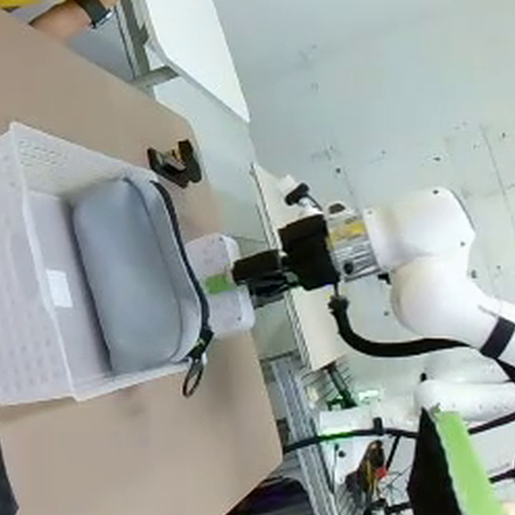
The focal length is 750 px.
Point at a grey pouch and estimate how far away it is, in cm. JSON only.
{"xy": [150, 304], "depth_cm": 68.3}
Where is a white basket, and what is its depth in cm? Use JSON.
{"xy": [44, 349], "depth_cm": 53.1}
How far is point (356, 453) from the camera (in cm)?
211.1
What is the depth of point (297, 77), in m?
3.767
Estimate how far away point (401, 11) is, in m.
3.474
